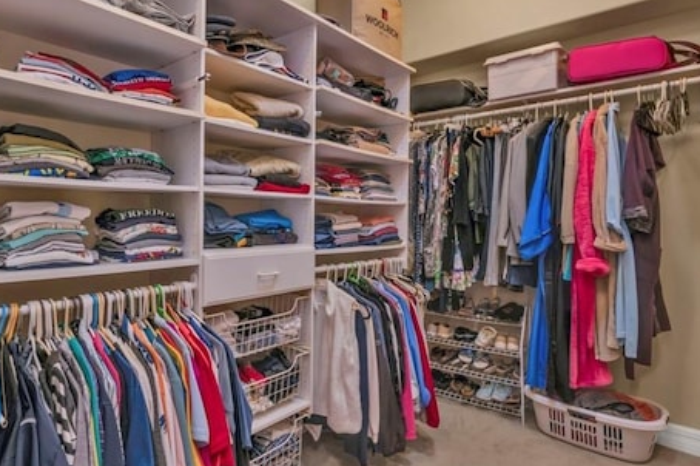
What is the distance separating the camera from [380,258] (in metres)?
2.66

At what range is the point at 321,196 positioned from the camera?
207cm

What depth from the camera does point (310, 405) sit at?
1.97 meters

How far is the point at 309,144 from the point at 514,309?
1.84 m

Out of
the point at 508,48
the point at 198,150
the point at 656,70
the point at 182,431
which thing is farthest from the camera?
the point at 508,48

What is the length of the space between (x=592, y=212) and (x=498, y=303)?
960 millimetres

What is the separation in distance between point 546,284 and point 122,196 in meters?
2.24

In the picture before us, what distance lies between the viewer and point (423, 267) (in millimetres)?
2844

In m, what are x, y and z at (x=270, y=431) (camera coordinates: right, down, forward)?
(-0.37, 0.88, 1.85)

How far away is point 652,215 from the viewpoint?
2.21 m

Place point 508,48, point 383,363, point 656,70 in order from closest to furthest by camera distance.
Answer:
point 383,363, point 656,70, point 508,48

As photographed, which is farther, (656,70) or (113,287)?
(656,70)

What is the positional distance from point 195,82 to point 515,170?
1868 millimetres

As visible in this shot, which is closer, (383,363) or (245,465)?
(245,465)

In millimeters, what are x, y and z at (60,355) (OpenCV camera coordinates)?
(-792, 335, 1051)

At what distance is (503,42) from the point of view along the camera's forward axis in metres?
2.77

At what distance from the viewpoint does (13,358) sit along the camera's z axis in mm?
986

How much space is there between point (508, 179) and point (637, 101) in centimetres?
79

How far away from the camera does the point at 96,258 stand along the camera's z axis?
4.14 ft

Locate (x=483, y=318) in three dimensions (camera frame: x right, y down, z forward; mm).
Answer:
(851, 559, 2885)

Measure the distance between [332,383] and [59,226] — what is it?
131 centimetres

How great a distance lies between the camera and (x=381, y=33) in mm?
2427
